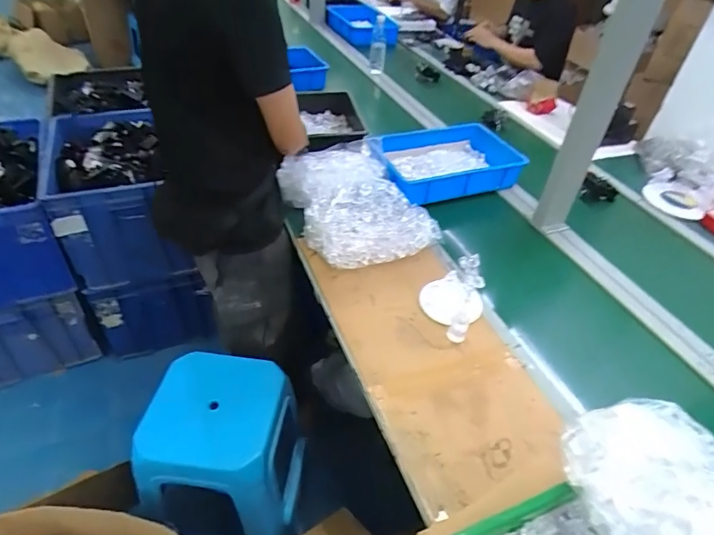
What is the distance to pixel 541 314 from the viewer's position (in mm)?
1567

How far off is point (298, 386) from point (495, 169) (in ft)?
3.59

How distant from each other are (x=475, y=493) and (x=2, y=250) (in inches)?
55.99

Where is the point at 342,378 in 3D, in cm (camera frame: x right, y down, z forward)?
(-5.5, 41.8, 170.6)

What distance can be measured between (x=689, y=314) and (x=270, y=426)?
1.22 meters

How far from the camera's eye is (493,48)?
212.8 centimetres

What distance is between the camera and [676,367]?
138.2cm

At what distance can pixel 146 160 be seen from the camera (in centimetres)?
159.0

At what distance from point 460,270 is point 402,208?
27.4 centimetres

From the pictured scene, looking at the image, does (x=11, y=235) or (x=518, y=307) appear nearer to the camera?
(x=11, y=235)

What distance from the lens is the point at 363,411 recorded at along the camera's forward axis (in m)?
1.67

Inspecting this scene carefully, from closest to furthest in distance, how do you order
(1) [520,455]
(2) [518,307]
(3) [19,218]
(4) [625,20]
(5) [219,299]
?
(1) [520,455]
(4) [625,20]
(5) [219,299]
(3) [19,218]
(2) [518,307]

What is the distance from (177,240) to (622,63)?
3.520 feet

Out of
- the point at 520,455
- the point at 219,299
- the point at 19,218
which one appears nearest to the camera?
the point at 520,455

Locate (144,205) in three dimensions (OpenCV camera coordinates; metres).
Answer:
(-0.628, -0.185, 1.341)

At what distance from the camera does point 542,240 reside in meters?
1.39

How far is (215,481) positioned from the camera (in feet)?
3.28

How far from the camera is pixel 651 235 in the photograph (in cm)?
131.2

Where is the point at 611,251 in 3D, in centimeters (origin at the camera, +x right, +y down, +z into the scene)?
(77.5, -4.9, 138.1)

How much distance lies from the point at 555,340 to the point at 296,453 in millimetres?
959

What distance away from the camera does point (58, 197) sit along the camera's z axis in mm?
1288

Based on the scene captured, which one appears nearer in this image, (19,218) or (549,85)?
(19,218)

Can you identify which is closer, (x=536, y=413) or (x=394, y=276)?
(x=536, y=413)
